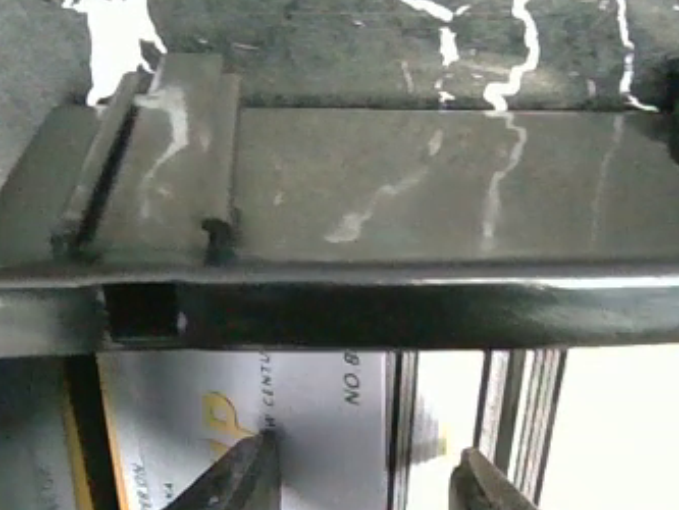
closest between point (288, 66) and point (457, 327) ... point (457, 327)
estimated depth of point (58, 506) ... 14.0 cm
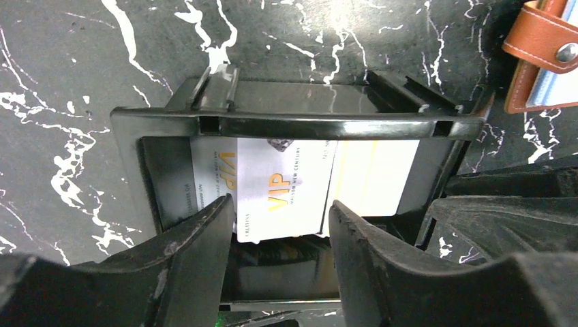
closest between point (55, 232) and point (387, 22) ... point (387, 22)
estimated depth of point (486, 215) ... 14.4 cm
